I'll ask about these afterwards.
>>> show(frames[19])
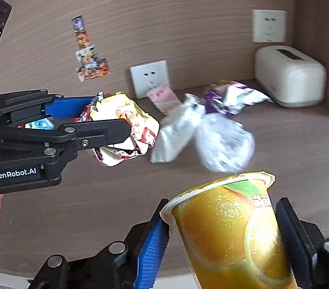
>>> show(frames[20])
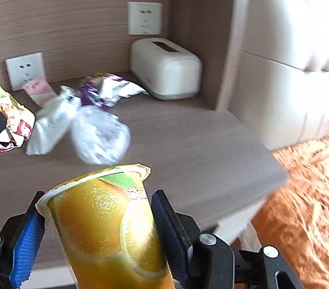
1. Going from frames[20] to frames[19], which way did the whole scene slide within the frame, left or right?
right
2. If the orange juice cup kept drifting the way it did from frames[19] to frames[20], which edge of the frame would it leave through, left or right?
left
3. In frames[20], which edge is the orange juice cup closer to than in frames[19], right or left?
left
